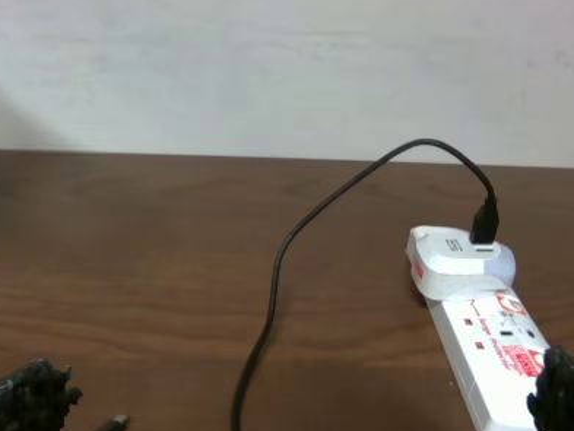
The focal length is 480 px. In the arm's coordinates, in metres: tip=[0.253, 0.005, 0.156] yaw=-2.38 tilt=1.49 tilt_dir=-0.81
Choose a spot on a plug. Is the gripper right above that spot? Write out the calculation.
Plug: at (479, 234)
Going straight down, the gripper lands: below the image
Error right in the image ≈ 0.142 m
Error up in the image ≈ 0.240 m
Image right, in the arm's axes = (cos(yaw), sin(yaw)) = (cos(-2.38), sin(-2.38)) = (-0.724, -0.690)
Image up, in the arm's axes = (-sin(yaw), cos(yaw)) = (0.690, -0.724)
Move = error right * image right + error up * image up = 0.142 * (-0.724, -0.690) + 0.240 * (0.690, -0.724) = (0.063, -0.272) m
Target = tip + move = (0.253, 0.005) + (0.063, -0.272) = (0.316, -0.267) m
Length of the move = sqrt(0.063^2 + (-0.272)^2) = 0.279 m
Lined up (within 0.02 m)? 0.279 >= 0.02, so no
